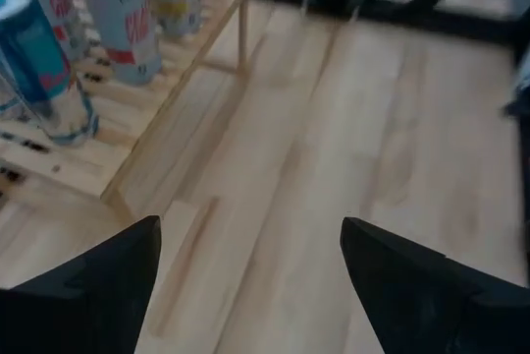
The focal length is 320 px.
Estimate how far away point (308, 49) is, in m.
0.631
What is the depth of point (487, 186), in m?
0.466
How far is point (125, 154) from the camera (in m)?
0.305
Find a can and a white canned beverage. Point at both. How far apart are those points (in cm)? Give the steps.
Can: at (8, 25), depth ≈ 20.4 cm
White canned beverage: at (74, 49), depth ≈ 36.2 cm
Gap in the image plane ≈ 6.0 cm
Depth gap = 36.2 − 20.4 = 15.8 cm
Straight-line distance = √(gap in the image plane² + depth gap²) = √(6.0² + 15.8²) = 16.9 cm
